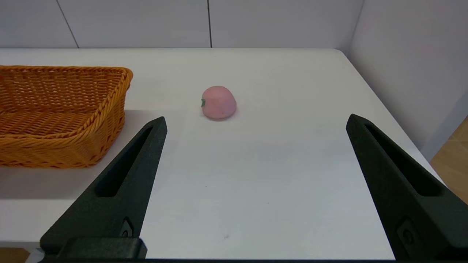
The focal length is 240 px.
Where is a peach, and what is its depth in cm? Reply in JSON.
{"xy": [218, 102], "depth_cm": 42.5}
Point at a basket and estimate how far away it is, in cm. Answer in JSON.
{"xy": [55, 113], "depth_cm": 44.8}
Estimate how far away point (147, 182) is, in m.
0.098
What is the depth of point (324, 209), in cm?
29.9
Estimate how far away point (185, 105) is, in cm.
46.8
